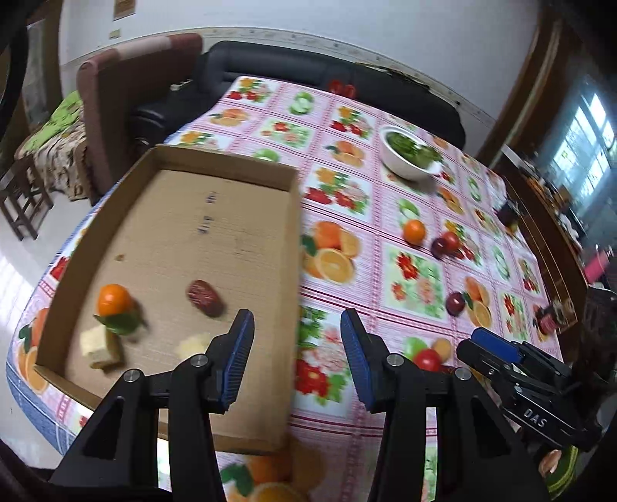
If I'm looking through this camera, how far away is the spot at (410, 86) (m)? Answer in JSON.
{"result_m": 1.143}
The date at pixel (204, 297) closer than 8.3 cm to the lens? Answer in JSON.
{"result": false}
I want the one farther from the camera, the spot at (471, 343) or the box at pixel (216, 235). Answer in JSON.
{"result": "box at pixel (216, 235)"}
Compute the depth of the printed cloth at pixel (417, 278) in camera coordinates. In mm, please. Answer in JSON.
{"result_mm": 276}
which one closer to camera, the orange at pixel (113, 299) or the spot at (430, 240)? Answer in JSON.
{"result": "orange at pixel (113, 299)"}
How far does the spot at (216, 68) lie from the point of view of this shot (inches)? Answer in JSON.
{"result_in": 43.8}
